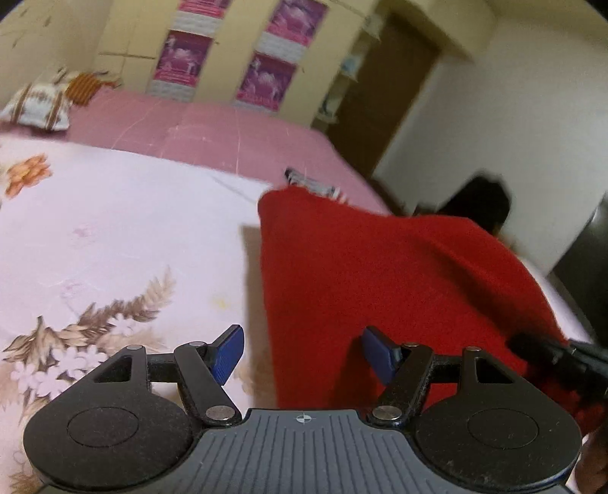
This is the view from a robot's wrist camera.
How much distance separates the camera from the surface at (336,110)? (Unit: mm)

approx. 2712 mm

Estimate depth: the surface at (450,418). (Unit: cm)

approx. 5.8 cm

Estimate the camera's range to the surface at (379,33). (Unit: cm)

approx. 210.1 cm

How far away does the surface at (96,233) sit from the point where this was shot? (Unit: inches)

approx. 8.1 in

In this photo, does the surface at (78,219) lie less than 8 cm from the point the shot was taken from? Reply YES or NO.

NO

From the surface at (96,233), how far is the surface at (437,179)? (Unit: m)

approx. 2.973 m

